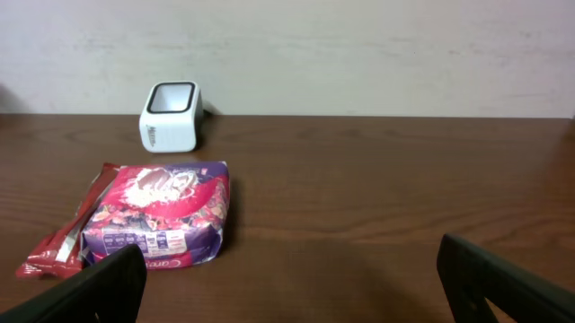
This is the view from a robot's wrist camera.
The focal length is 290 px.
### depth from camera for the surface at (467, 101)
About 57.7 cm.

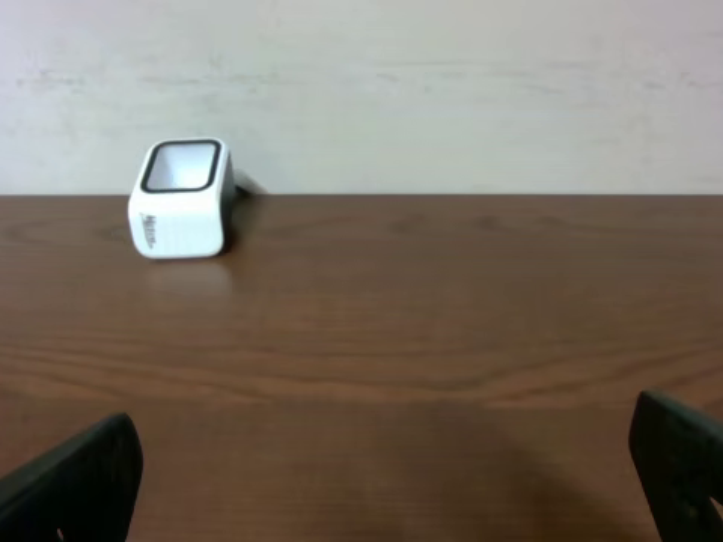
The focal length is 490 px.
### depth from camera for the surface at (463, 71)
About 52.6 cm.

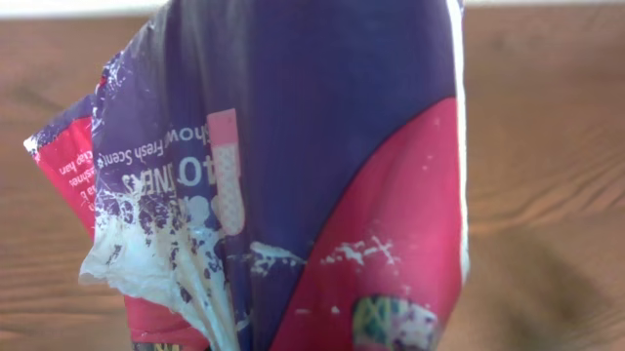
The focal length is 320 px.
### depth from camera for the surface at (477, 186)
About 42.2 cm.

